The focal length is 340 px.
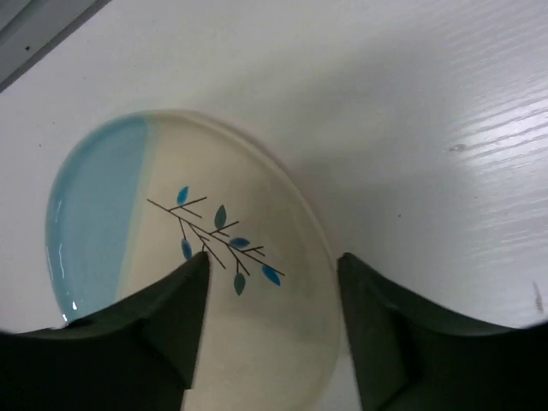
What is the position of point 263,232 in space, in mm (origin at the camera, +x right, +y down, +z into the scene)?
(-9, 12, 181)

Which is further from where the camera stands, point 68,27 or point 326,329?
point 68,27

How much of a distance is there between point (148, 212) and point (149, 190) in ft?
0.05

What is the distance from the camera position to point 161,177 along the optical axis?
0.20 metres

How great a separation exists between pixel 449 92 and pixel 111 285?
235 mm

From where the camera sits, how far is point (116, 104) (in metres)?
0.20

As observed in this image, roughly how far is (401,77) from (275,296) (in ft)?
0.41

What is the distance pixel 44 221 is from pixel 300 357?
213mm

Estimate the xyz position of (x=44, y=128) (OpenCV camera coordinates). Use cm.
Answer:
(-16.5, -5.7, 23.4)

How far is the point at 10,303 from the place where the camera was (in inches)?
11.50

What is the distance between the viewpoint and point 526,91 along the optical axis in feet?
0.43

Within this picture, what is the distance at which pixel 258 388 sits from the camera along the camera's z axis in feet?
0.67

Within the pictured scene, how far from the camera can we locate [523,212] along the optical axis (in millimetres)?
138

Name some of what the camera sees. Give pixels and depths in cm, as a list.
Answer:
- plate (170, 197): 20.0 cm

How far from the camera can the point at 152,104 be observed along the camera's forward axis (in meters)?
0.20

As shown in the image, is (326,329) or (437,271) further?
(326,329)

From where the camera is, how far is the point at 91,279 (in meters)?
0.24

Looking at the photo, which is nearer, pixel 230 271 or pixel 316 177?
pixel 316 177
